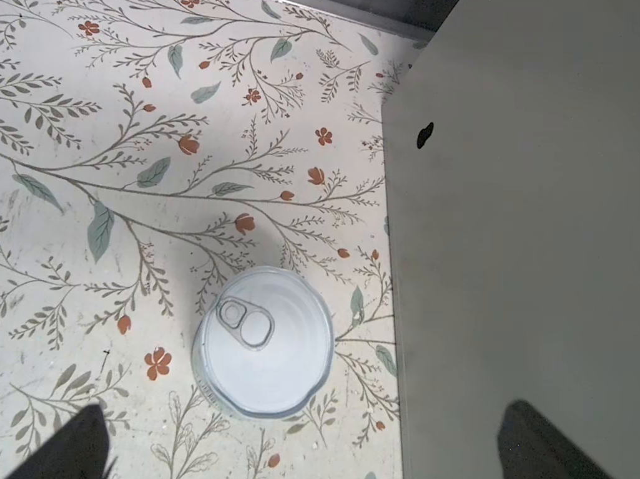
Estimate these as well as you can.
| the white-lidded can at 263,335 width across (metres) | 0.072 |
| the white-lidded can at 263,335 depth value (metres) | 0.228 |
